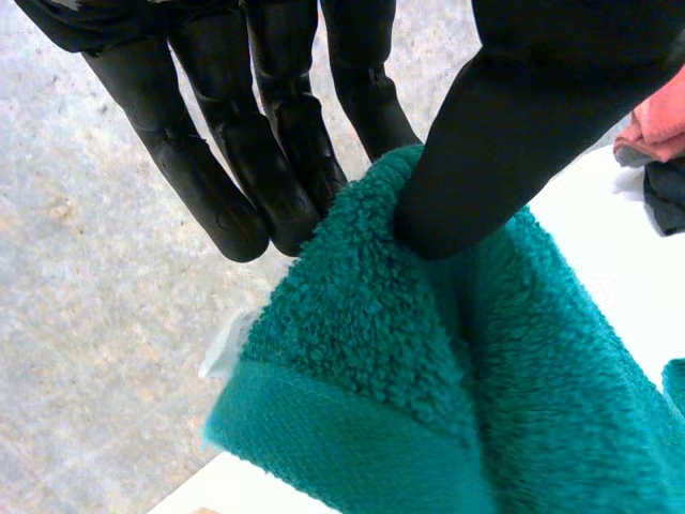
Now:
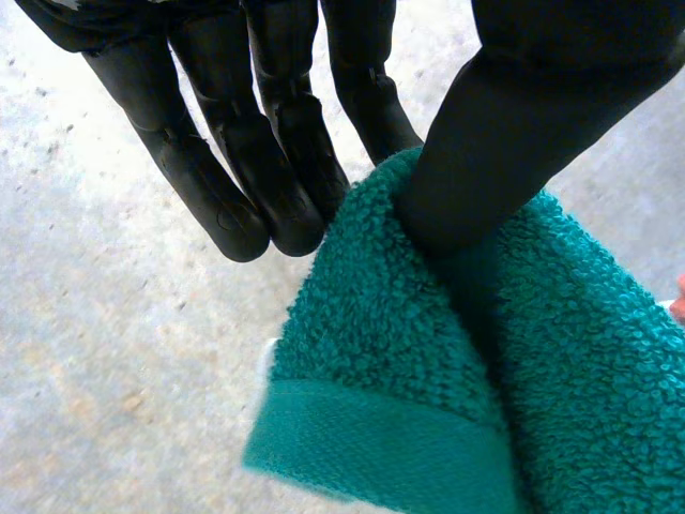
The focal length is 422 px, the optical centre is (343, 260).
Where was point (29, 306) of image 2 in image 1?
out of view
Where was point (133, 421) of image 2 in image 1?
[61, 230]
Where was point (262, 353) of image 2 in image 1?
hidden
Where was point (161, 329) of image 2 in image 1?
[81, 133]
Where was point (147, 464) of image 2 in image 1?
[83, 273]
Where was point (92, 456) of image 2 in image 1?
[21, 263]
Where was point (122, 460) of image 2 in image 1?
[55, 269]
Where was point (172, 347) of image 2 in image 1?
[97, 155]
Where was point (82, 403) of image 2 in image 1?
[0, 209]
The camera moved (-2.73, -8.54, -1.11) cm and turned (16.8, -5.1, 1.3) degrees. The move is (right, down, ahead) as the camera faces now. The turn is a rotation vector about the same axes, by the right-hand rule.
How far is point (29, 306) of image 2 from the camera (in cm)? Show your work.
Same point in image 1: out of view, so can't triangulate
Depth by eye ≈ 53.4 cm
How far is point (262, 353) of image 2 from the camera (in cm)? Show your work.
Same point in image 1: hidden, so can't triangulate
Depth by eye ≈ 61.2 cm
